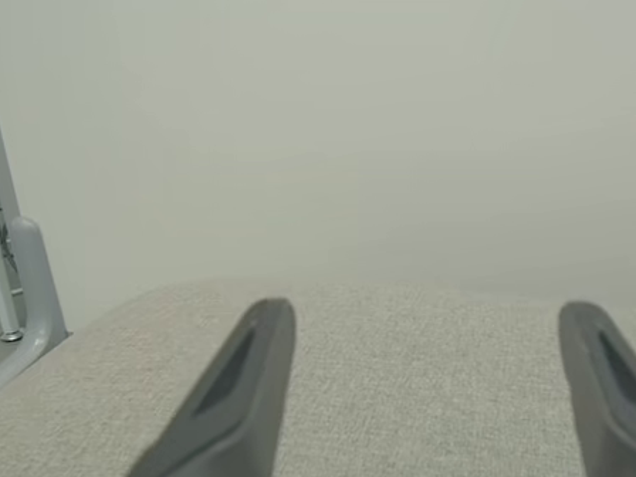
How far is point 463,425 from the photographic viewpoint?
31.9cm

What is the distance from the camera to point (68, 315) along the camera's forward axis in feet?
3.451

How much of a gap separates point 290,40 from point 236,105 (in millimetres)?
100

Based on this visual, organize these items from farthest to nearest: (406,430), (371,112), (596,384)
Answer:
1. (371,112)
2. (406,430)
3. (596,384)

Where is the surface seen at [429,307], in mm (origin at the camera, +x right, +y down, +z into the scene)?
(72, 44, 441)

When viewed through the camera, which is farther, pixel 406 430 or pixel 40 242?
pixel 40 242

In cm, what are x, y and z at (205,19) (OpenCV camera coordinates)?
(-11.3, -23.0, 77.1)

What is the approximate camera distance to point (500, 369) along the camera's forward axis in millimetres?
362

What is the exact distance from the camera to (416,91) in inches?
28.11

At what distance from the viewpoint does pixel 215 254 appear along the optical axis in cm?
89.4

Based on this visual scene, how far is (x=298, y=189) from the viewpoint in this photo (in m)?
0.812

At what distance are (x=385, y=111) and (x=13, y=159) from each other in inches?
19.68

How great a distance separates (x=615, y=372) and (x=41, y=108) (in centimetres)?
90.9

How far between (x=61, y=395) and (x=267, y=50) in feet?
1.530

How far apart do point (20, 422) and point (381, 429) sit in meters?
0.187

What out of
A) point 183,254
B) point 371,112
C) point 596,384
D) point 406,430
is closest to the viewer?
point 596,384

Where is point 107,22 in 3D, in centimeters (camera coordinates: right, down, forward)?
(-22.3, -23.5, 81.8)

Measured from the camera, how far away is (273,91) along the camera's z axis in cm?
77.5

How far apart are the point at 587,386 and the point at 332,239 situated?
0.739 m

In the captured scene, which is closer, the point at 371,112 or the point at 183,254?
the point at 371,112

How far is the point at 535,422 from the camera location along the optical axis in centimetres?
31.5

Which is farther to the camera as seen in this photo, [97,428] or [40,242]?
[40,242]

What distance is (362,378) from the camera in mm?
368
